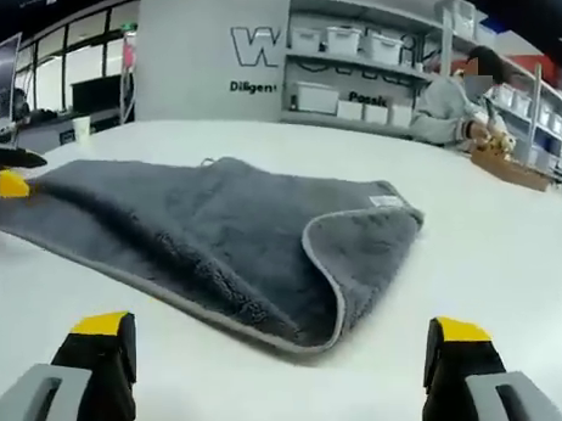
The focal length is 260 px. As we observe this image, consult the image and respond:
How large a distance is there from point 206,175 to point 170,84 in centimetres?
269.0

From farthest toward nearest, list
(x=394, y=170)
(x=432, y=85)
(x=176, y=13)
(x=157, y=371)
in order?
1. (x=176, y=13)
2. (x=432, y=85)
3. (x=394, y=170)
4. (x=157, y=371)

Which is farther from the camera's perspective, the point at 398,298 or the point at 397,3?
the point at 397,3

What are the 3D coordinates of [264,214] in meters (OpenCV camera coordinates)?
(-0.019, 0.005, 0.304)

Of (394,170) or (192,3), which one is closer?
(394,170)

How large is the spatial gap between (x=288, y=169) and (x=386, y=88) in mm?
2608

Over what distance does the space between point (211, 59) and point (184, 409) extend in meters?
2.96

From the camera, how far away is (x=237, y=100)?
2.61m

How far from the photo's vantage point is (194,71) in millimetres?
2424

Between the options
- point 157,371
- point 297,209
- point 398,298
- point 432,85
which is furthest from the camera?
point 432,85

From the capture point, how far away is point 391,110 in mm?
2280

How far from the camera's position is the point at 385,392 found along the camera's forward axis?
0.12 metres

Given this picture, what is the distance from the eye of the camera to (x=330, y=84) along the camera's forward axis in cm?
249.3

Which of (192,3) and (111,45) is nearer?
(192,3)

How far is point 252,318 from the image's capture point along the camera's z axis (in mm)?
162

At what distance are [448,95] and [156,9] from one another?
296.1 cm

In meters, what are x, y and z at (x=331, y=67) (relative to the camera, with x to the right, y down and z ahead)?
(0.547, -1.510, 2.402)

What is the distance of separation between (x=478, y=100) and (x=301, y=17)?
203.0 centimetres

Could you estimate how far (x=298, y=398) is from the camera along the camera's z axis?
11.9 centimetres

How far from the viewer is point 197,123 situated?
987mm

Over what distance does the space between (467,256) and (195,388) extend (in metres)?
0.31

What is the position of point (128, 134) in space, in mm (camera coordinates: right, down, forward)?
(-550, -272, 785)

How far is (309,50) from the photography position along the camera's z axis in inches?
77.55
